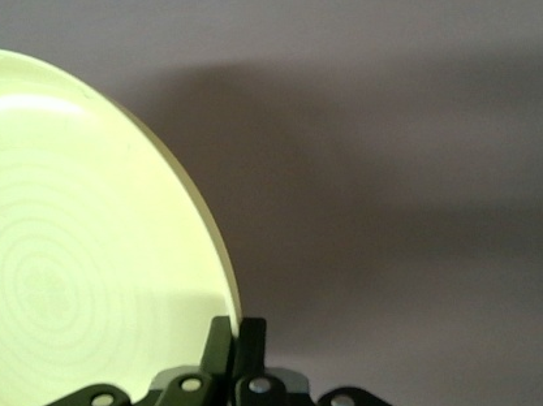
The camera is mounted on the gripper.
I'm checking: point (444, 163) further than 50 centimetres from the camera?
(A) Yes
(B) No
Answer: (B) No
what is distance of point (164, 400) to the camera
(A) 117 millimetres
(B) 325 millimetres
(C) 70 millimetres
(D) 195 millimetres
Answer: (A) 117 millimetres
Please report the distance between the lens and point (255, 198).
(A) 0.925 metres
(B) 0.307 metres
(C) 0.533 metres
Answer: (B) 0.307 metres
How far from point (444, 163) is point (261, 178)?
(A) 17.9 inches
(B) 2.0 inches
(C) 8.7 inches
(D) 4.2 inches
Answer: (D) 4.2 inches
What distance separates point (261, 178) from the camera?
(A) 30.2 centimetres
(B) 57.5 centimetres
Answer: (A) 30.2 centimetres
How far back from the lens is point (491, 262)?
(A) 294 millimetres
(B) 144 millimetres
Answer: (A) 294 millimetres
